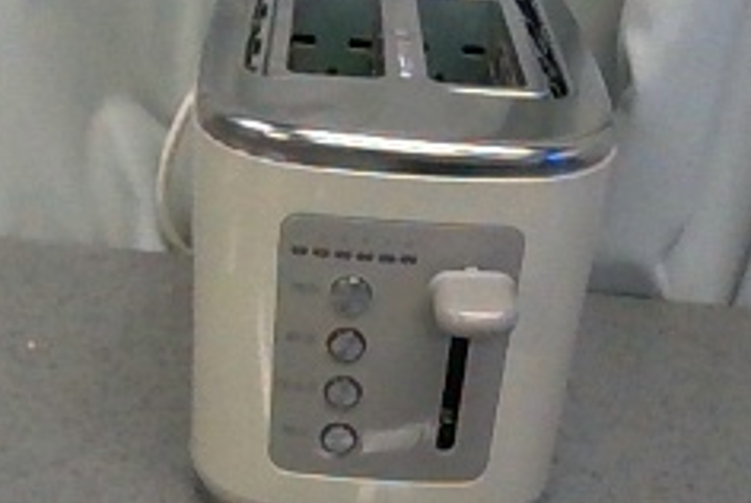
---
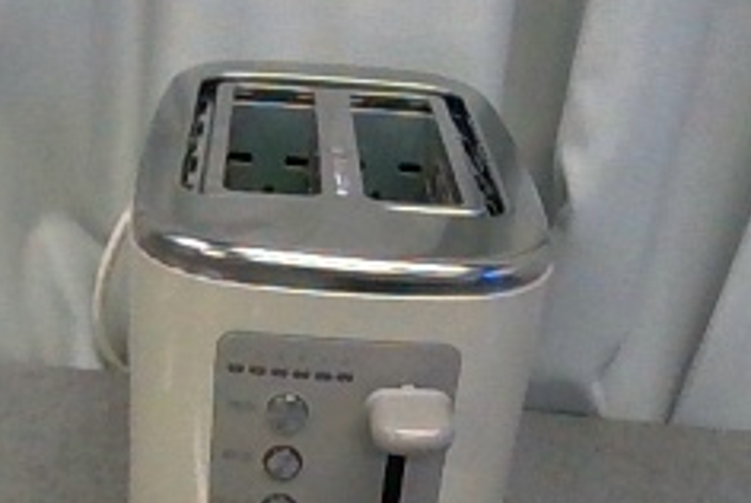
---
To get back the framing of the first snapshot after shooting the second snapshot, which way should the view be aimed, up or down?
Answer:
Down
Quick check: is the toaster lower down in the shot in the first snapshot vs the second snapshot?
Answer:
No
